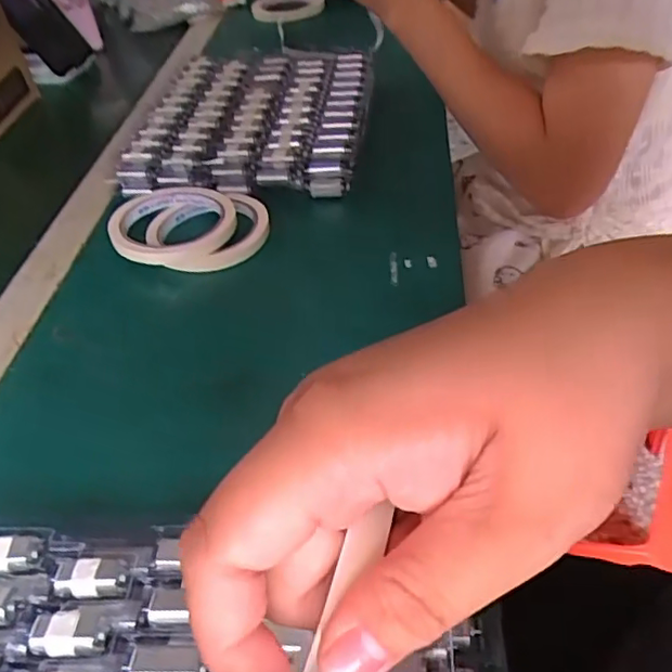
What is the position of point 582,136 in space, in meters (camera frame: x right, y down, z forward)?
(0.194, -0.157, 0.510)

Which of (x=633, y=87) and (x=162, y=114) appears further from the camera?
(x=162, y=114)

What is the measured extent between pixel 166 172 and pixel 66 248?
0.105 m

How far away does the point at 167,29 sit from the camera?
94.7cm

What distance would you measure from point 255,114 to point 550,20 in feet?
0.894

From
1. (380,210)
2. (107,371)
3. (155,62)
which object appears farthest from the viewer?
(155,62)

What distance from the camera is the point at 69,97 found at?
2.798 ft

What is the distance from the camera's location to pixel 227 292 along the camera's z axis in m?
0.471

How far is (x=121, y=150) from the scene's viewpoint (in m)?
0.579

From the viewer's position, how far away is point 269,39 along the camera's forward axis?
893 millimetres

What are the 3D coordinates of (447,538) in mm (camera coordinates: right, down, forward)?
(23, 43, 137)

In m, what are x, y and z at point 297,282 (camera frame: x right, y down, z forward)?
(-0.029, -0.040, 0.482)

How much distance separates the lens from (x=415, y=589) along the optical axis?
5.34 inches

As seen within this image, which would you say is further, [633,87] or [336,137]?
[336,137]

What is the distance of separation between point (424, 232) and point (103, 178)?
284mm

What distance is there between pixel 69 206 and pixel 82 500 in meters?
0.311

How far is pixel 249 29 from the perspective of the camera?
91.8 cm

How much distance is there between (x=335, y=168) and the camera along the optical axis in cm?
54.5

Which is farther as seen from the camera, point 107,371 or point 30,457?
point 107,371

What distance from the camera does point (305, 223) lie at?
20.64 inches

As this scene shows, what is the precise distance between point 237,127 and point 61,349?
274mm

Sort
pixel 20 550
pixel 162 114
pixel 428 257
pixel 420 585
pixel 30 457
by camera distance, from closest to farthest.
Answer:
1. pixel 420 585
2. pixel 20 550
3. pixel 30 457
4. pixel 428 257
5. pixel 162 114

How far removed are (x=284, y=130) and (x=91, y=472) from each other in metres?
0.357
